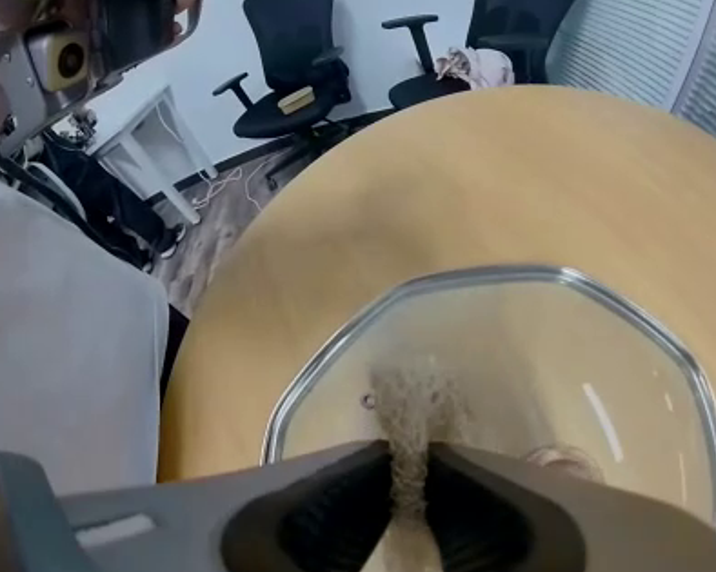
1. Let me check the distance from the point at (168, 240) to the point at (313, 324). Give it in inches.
71.7 inches.
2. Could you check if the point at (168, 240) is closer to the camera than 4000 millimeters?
Yes.
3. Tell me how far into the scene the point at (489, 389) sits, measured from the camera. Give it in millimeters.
147 millimeters.
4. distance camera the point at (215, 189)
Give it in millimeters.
1842 millimeters.
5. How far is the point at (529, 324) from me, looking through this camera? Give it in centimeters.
15.8 centimeters.
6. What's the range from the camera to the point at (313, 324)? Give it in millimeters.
206 millimeters.
